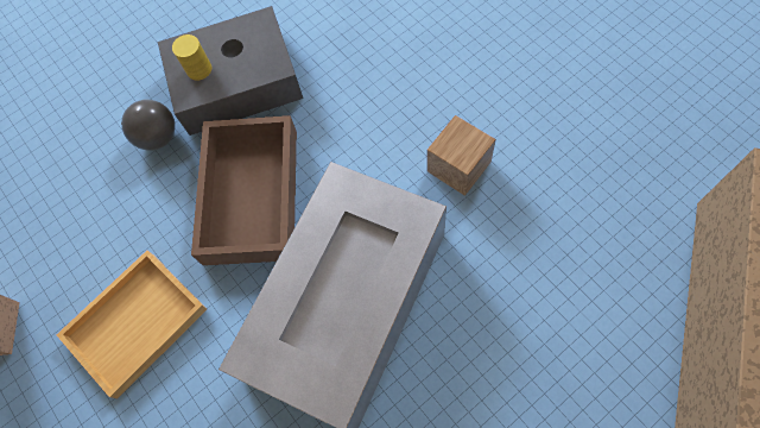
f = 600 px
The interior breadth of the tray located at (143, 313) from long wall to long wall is 6 cm.
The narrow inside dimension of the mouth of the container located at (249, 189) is 6 cm.
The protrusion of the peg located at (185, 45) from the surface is 3 cm.
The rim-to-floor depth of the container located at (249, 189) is 2 cm.
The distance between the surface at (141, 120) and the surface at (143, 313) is 14 cm.
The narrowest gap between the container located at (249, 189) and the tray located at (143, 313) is 2 cm.
